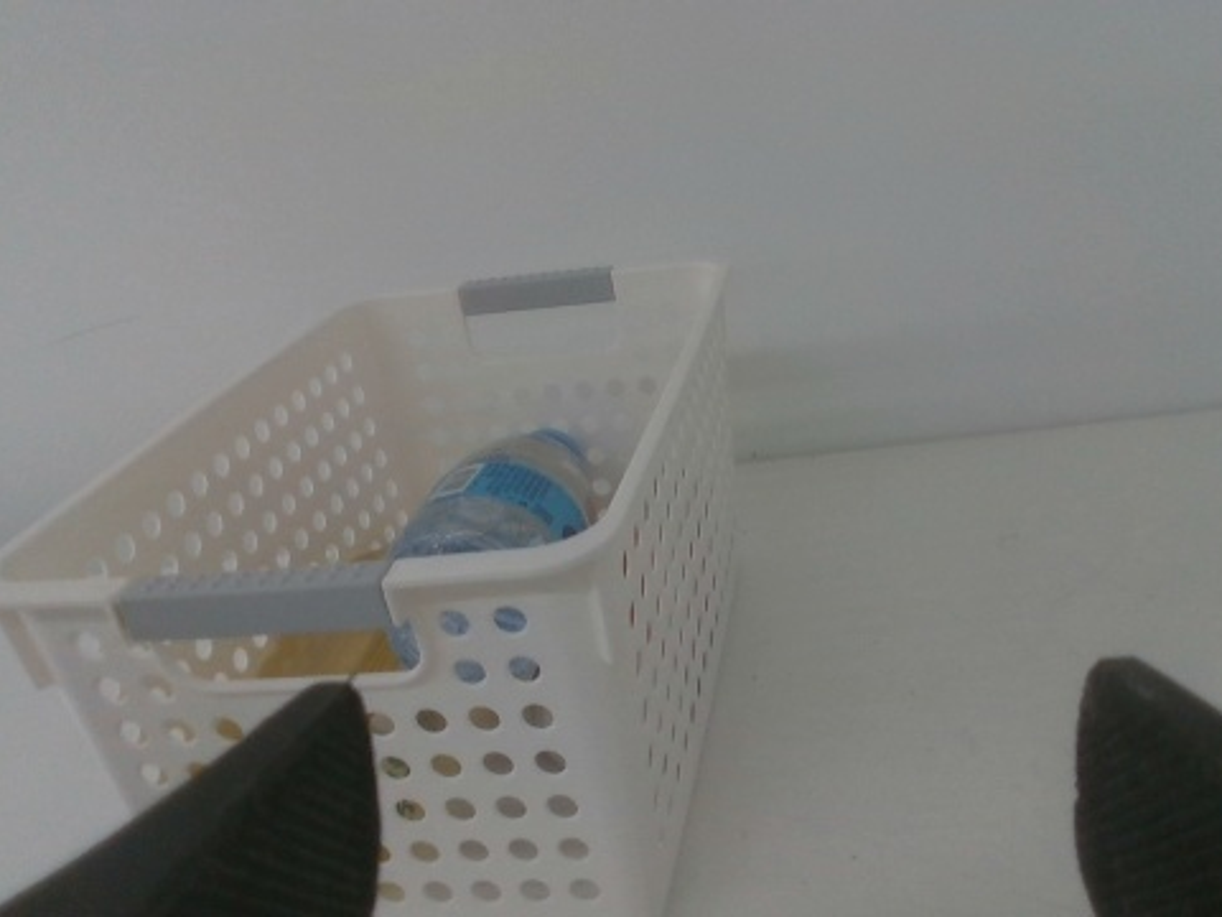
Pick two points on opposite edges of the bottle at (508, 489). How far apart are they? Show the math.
True size: about 6.5 cm
Endpoints: (425, 498), (590, 482)
Size in the image = sqrt((590 - 425)^2 + (498 - 482)^2) = 166 px
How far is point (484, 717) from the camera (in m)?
0.307
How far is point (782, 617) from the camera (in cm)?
51.3
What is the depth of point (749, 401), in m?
0.655
